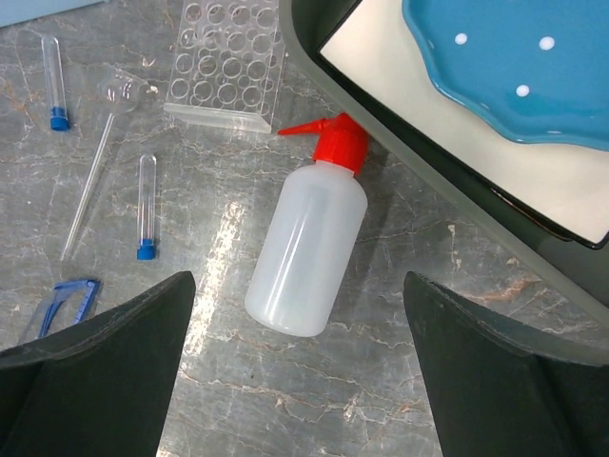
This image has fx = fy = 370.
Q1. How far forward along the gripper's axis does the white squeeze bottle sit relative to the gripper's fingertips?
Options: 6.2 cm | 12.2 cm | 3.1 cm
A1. 6.2 cm

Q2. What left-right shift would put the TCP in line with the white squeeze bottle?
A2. 0.7 cm to the right

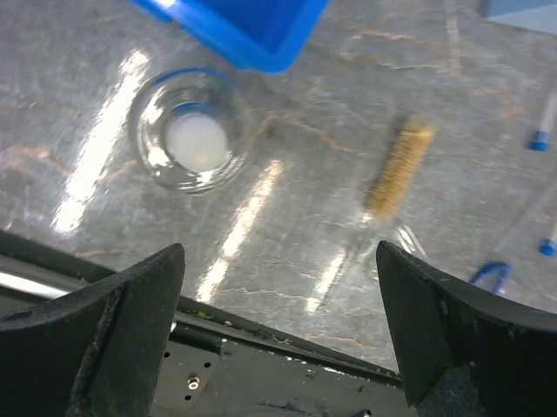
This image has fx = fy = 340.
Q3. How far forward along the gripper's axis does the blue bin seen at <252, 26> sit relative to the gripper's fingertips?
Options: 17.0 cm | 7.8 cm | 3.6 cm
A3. 17.0 cm

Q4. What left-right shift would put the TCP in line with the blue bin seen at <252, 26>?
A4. 1.9 cm to the left

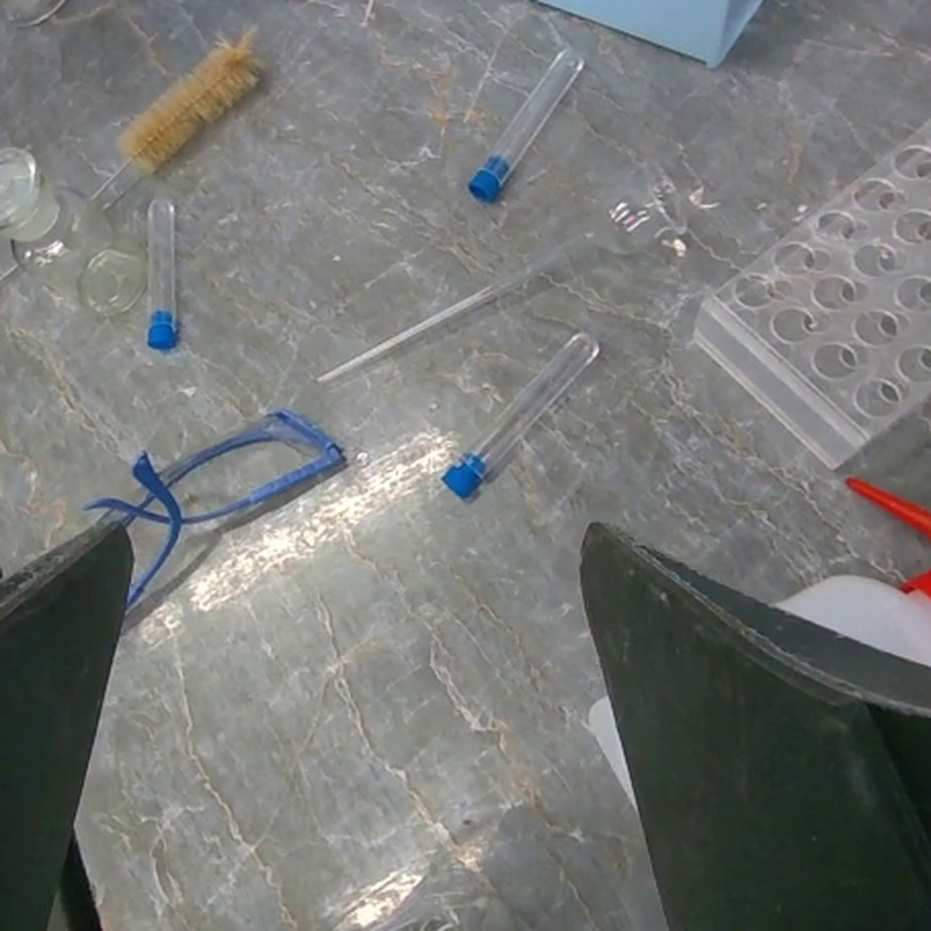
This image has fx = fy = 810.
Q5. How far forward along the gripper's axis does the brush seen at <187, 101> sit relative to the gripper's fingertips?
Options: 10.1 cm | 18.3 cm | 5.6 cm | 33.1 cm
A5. 33.1 cm

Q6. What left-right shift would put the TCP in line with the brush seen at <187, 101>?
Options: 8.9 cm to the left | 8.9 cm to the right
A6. 8.9 cm to the left

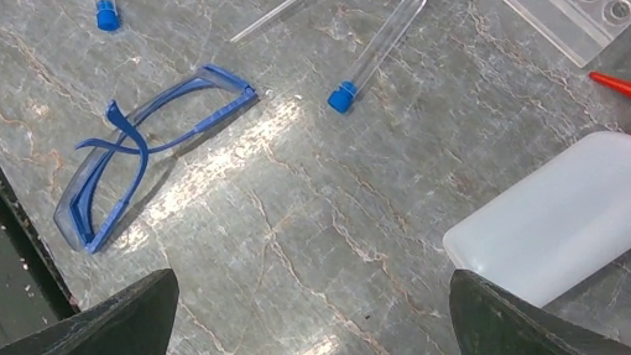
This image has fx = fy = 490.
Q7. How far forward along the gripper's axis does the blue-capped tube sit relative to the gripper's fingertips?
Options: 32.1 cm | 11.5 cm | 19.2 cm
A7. 19.2 cm

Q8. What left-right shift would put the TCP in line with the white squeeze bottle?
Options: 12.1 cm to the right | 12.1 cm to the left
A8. 12.1 cm to the right

